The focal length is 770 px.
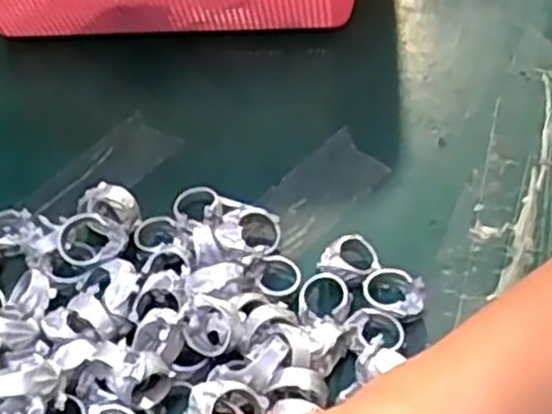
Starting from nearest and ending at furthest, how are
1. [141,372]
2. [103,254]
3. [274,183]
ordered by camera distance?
[141,372]
[103,254]
[274,183]

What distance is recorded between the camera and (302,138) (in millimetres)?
438

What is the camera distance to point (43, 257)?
1.271ft

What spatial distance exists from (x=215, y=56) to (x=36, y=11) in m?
0.12

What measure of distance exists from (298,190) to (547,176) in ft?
0.44

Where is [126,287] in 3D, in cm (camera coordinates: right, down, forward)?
(-6.8, 3.7, 35.9)

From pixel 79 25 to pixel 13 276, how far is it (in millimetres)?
185

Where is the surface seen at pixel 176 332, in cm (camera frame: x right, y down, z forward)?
(-4.3, 5.4, 33.6)

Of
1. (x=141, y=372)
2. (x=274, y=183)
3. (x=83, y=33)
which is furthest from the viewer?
(x=83, y=33)

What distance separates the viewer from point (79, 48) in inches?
20.40

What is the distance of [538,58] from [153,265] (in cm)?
26.6

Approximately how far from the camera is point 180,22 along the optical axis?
1.628 ft

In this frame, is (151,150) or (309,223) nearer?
(309,223)

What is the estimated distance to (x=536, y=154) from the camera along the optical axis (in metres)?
0.42

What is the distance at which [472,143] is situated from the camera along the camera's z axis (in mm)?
426

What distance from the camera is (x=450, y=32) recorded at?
0.49m

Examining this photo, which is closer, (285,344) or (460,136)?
(285,344)

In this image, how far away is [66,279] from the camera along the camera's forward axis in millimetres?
380

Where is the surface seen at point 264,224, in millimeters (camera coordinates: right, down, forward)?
(-6, 9, 397)

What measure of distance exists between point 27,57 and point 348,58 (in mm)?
218

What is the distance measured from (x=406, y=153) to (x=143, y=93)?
6.67 inches

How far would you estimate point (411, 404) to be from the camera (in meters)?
0.25
